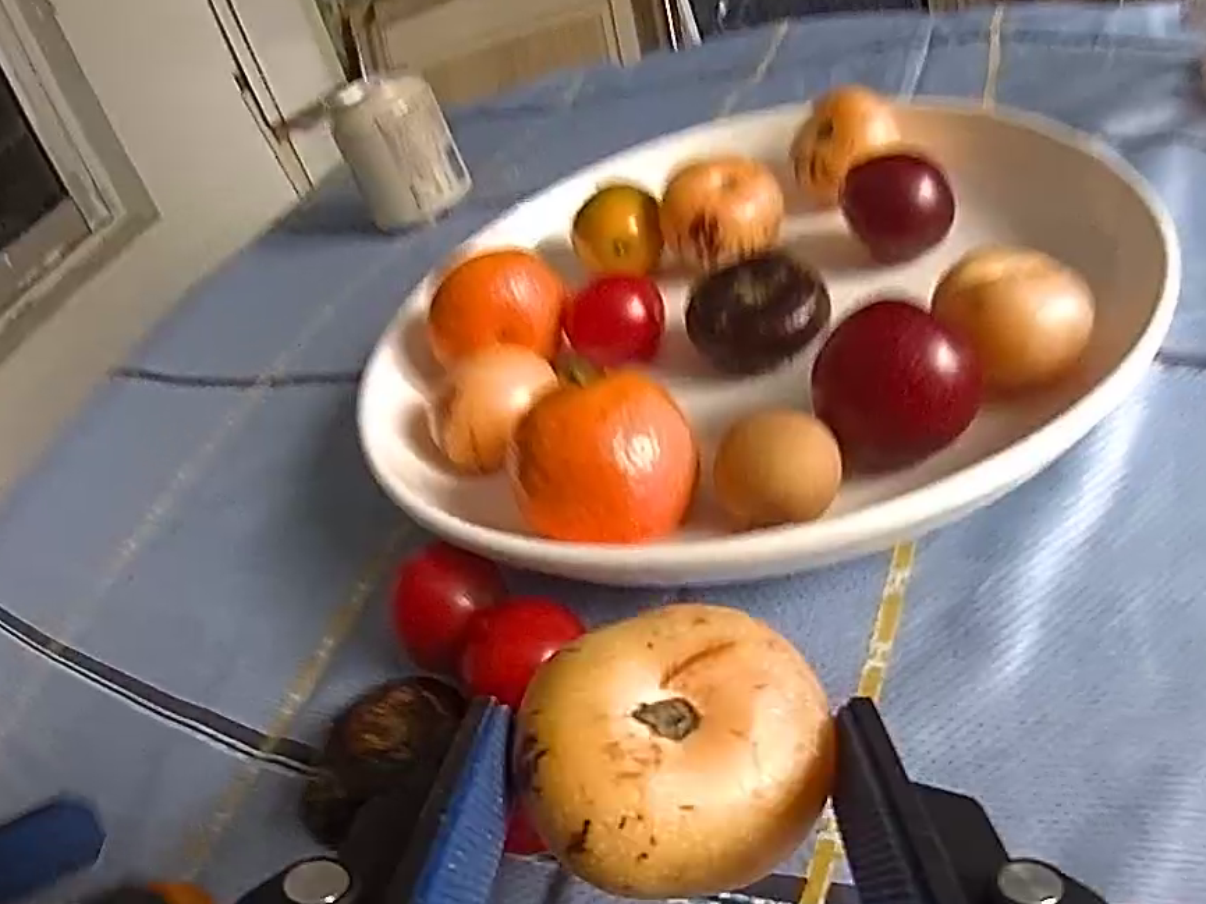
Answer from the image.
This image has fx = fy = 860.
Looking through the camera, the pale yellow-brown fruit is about 4 inches away.
